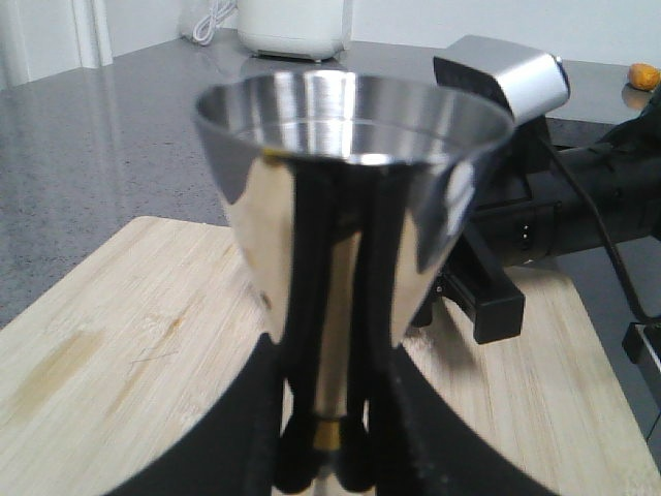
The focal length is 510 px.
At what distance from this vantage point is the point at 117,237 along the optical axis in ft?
1.040

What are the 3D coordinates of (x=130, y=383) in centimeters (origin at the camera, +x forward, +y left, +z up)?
(21.1, 8.3, -6.5)

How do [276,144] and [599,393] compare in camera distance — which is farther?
[599,393]

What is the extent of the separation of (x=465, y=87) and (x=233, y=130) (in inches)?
6.22

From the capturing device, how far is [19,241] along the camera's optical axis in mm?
336

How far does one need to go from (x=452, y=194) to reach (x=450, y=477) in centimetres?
3.6

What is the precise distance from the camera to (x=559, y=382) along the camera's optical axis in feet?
0.745

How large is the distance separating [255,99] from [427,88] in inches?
1.39

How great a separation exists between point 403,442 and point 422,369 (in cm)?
16.3

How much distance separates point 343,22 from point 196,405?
0.881 metres

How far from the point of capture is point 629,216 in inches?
10.30

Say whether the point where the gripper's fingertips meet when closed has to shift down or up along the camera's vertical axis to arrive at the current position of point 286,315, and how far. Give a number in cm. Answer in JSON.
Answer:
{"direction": "up", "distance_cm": 1.9}

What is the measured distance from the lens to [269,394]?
82 mm

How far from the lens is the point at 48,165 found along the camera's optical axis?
1.474 feet

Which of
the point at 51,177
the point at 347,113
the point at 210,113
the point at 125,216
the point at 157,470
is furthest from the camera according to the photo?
the point at 51,177

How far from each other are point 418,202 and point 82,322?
0.224 meters

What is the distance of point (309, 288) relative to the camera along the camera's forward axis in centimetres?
7.5

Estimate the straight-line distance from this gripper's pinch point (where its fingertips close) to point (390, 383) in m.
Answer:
0.030

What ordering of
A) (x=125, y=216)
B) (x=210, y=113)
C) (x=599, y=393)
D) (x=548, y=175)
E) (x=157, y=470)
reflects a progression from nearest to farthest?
(x=157, y=470) → (x=210, y=113) → (x=599, y=393) → (x=548, y=175) → (x=125, y=216)

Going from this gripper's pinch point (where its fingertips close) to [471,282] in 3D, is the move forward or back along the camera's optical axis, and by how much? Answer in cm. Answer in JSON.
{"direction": "forward", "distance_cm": 9.5}

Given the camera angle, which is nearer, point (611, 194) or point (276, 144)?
point (276, 144)

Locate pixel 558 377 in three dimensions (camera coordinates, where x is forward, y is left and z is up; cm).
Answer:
(23.0, -10.2, -6.8)

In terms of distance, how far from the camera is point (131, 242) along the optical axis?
31.2 centimetres

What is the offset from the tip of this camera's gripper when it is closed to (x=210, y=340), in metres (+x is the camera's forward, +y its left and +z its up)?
(0.121, 0.056, -0.020)

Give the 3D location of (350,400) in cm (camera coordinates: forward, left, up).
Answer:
(8.6, -0.3, -2.9)

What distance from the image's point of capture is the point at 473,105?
0.102 meters

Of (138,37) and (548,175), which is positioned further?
(138,37)
